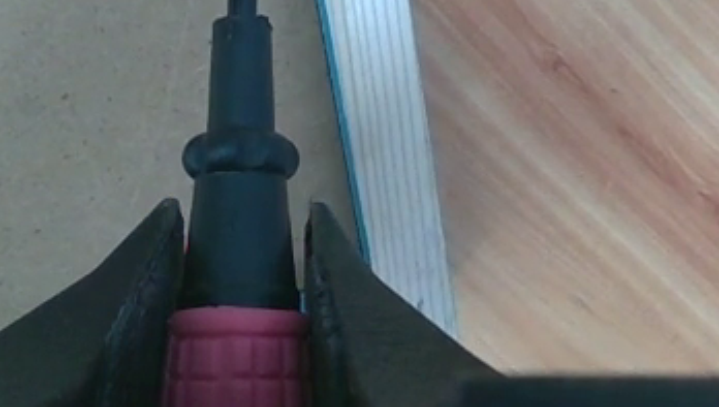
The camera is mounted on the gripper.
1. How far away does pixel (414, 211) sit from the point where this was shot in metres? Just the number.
0.169
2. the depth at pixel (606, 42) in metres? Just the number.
0.185
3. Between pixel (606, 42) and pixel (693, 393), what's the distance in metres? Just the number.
0.159
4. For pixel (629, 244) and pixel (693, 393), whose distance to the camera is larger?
pixel (629, 244)
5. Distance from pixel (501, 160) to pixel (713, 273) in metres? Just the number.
0.058
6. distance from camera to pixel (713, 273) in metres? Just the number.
0.207
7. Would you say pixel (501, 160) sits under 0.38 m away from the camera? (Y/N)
Y
